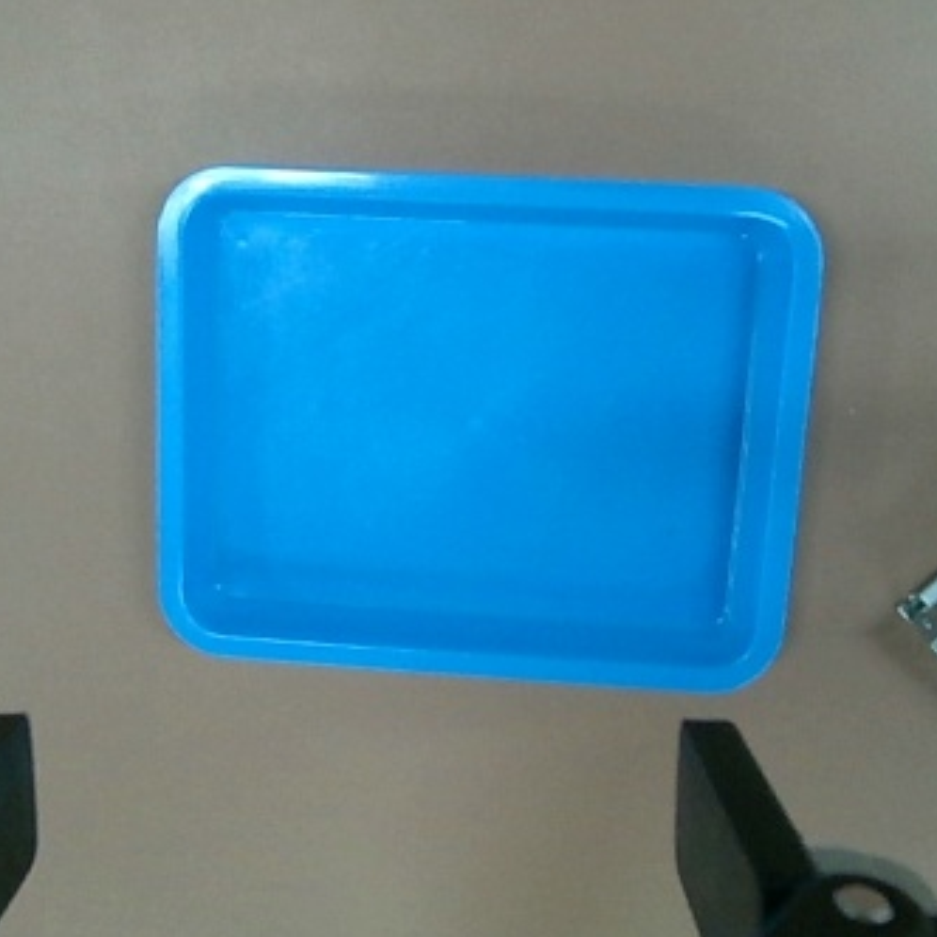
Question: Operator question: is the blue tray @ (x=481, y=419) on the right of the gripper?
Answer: Yes

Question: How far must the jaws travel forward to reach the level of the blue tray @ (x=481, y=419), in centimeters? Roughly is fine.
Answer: 43

